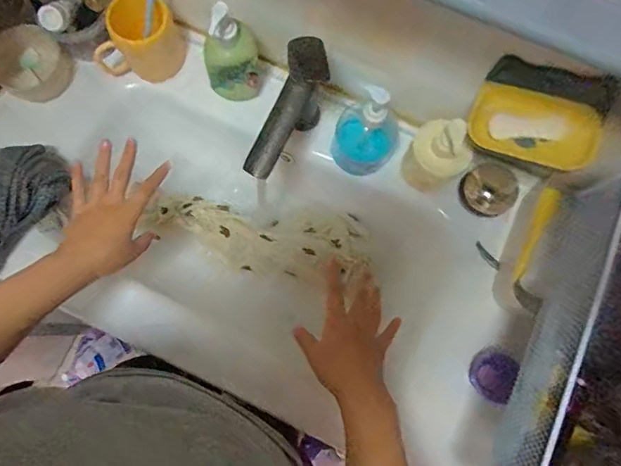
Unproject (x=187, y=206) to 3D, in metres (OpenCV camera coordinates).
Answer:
(-0.219, -0.046, 0.750)

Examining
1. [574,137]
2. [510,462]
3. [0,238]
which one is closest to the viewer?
[510,462]

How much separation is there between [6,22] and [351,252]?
638mm

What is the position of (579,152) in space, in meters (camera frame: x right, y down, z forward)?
(0.297, -0.089, 0.496)

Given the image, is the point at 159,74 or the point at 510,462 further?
the point at 159,74

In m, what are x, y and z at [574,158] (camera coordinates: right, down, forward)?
(0.293, -0.082, 0.496)

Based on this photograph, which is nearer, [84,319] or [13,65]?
[84,319]

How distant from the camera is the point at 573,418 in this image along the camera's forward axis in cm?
38.9

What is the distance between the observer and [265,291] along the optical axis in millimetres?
722

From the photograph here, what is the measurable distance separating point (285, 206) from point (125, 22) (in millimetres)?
371

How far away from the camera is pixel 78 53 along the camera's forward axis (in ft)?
2.099

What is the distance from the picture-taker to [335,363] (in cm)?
46.0

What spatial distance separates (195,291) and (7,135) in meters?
0.386

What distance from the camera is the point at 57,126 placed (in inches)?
27.08

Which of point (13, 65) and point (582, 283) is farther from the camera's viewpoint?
point (13, 65)

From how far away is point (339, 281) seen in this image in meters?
0.722

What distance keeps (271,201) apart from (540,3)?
0.473 metres

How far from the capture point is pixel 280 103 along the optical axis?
0.548 meters

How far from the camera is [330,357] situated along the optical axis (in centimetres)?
46.4

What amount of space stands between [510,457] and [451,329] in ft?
0.962

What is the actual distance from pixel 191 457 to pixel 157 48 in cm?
59.1

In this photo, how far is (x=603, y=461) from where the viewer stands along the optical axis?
1.324 feet

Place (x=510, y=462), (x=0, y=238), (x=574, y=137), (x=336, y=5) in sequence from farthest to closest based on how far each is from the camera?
1. (x=336, y=5)
2. (x=0, y=238)
3. (x=574, y=137)
4. (x=510, y=462)
